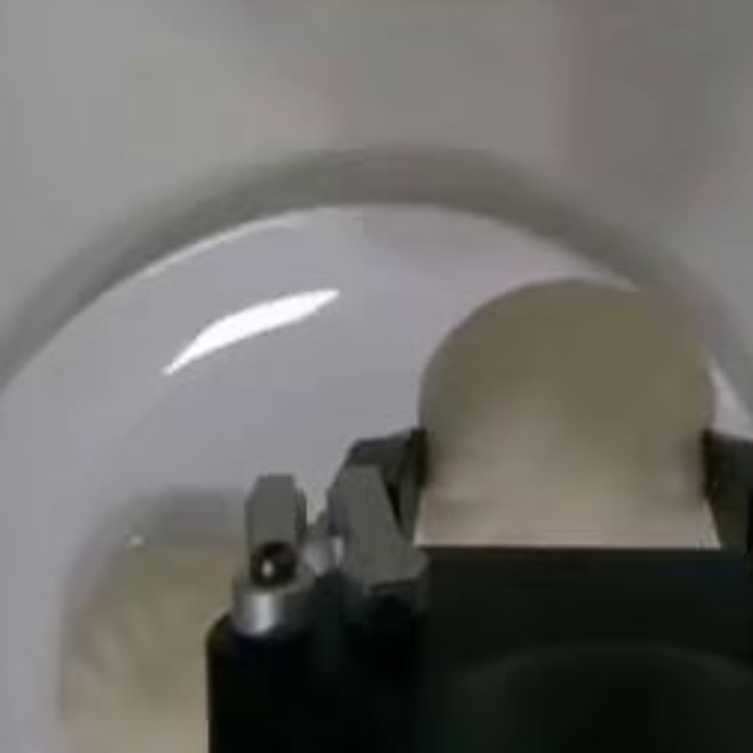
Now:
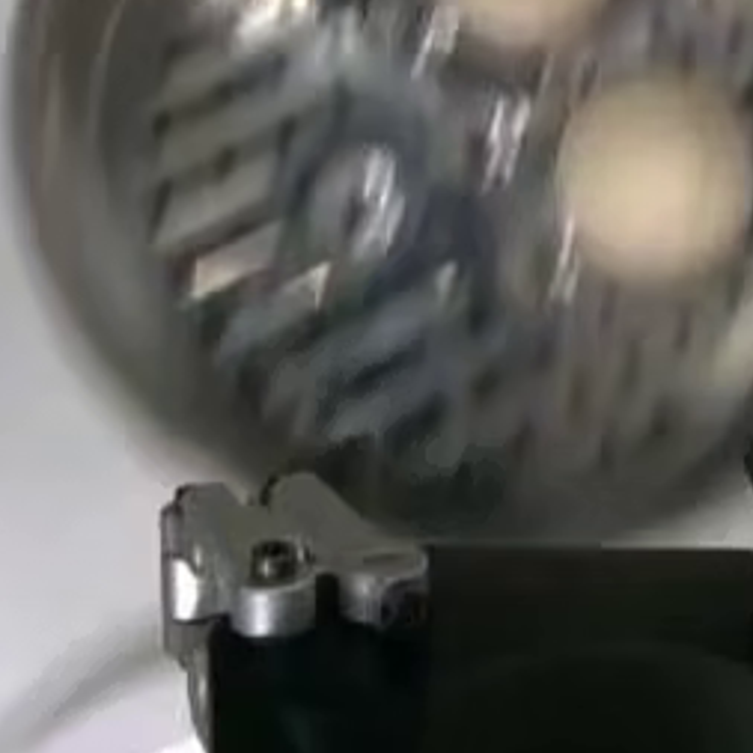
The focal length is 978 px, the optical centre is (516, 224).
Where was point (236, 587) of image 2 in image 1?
on the gripper
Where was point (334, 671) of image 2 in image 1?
on the gripper
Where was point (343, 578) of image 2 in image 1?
on the gripper
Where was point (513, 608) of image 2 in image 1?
on the gripper
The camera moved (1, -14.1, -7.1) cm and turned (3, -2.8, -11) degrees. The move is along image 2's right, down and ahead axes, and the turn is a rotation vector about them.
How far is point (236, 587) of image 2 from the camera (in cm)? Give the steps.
In image 1: it moves with the camera, so can't triangulate
Depth by eye ≈ 14.2 cm
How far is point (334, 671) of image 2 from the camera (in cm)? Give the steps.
In image 1: it moves with the camera, so can't triangulate
Depth by eye ≈ 13.5 cm
